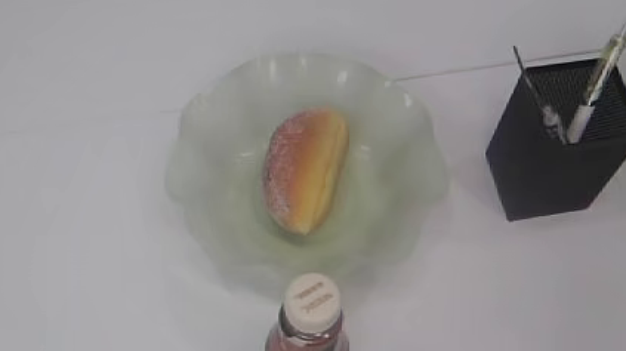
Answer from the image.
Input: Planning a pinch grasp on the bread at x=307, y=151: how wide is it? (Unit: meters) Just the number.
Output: 0.057
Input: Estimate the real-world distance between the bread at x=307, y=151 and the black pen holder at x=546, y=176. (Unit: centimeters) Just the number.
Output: 18.3
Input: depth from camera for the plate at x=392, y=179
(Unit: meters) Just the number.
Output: 0.608
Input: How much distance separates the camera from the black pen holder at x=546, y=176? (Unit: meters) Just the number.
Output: 0.552
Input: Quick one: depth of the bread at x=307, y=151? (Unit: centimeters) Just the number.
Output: 56.5
